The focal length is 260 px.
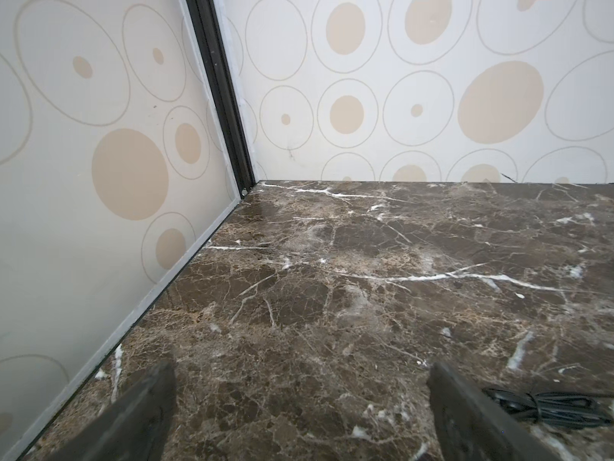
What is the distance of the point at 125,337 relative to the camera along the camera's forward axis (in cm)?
25.2

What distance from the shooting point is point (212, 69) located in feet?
1.41

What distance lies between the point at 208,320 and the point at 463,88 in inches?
17.81

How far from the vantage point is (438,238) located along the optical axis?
1.028 ft

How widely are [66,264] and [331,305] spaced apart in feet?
0.89

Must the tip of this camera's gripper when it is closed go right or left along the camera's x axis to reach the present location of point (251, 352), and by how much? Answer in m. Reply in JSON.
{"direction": "left", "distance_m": 0.046}

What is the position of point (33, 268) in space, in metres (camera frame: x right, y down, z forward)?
(-0.252, 0.033, 0.231)

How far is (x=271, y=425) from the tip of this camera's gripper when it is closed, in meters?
0.12

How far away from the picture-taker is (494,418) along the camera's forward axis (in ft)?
0.22

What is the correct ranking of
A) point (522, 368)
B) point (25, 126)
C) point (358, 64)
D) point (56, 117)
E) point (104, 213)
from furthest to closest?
point (358, 64) > point (104, 213) > point (56, 117) > point (25, 126) > point (522, 368)

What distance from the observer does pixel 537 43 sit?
1.124 ft

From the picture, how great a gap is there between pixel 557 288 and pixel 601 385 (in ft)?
0.28

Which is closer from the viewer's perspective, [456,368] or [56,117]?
[456,368]

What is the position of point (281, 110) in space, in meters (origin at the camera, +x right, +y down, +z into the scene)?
(-0.048, -0.204, 0.470)

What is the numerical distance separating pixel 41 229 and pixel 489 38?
562mm

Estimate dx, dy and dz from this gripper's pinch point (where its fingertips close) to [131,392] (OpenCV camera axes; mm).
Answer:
(-50, -6, -18)

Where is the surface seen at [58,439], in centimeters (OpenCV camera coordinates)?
(-18.3, 14.4, 18.5)

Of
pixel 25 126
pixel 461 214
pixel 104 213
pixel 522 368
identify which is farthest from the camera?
pixel 461 214

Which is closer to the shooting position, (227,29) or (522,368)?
(522,368)

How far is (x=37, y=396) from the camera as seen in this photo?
0.24m

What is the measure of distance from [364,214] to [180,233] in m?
0.29

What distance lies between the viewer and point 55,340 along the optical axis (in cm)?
24.9

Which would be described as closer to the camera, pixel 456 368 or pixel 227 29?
pixel 456 368

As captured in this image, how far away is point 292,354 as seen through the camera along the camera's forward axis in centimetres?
21.9

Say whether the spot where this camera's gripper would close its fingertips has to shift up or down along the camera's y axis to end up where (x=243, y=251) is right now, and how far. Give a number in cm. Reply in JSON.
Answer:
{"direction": "up", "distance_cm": 2.5}

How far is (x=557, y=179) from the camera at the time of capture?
414 mm

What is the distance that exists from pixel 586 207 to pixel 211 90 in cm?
56.5
